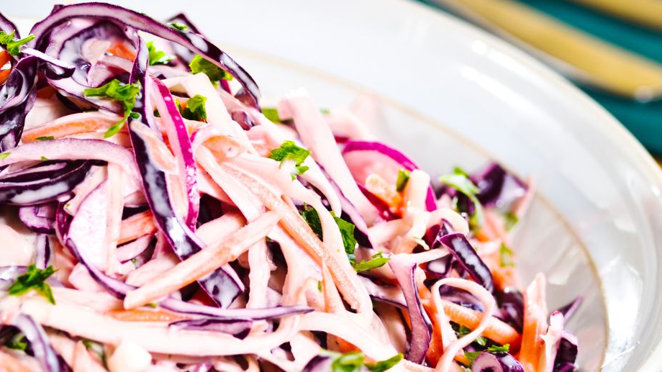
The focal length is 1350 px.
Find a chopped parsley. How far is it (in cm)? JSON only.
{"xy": [355, 365], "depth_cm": 28.7}
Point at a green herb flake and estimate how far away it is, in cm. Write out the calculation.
Location: (343, 229)
Edges: (304, 209), (382, 264)
Apparent size = sqrt((382 - 304)^2 + (264 - 209)^2) = 95 px
True size ≈ 2.3 cm
Depth = focal length * true size / apparent size = 1350 * 2.3 / 95 = 32.7 cm
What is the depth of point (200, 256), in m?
0.289
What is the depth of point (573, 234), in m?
0.376
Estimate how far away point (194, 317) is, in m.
0.285
